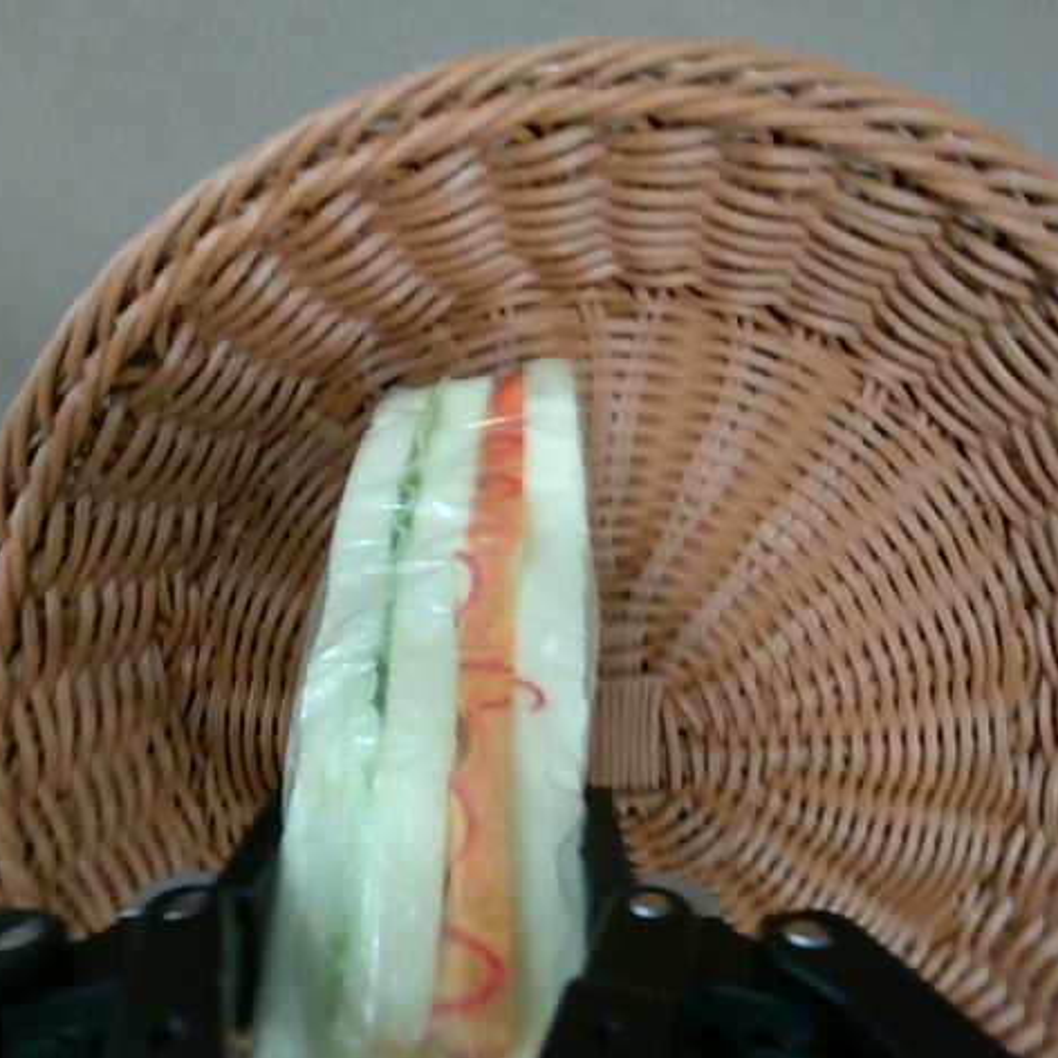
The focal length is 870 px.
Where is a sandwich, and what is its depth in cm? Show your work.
Pixel: (449, 740)
Edges: (298, 705), (587, 736)
Size in the image = √((587 - 298)² + (736 - 705)²) = 291 px
True size ≈ 4.9 cm
Distance from the camera = focal length · true size / size in the image = 870 · 4.9 / 291 = 14.6 cm
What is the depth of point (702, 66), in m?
0.156
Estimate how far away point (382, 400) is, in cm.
21.2
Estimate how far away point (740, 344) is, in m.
0.207
